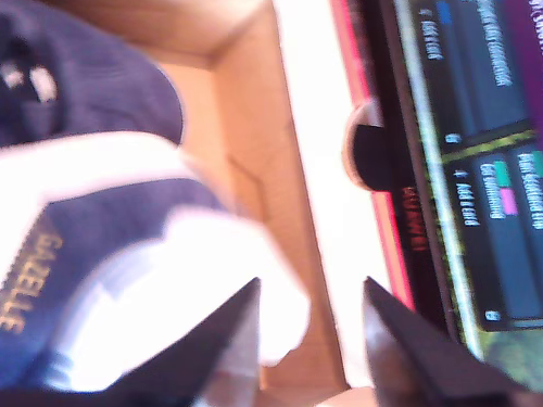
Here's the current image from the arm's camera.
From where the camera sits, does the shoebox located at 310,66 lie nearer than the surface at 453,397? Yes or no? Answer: no
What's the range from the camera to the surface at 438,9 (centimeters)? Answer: 23.4
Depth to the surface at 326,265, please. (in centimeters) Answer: 23.7
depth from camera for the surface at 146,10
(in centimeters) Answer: 23.0
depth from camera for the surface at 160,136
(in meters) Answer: 0.229
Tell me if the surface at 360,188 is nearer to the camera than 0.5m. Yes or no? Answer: yes
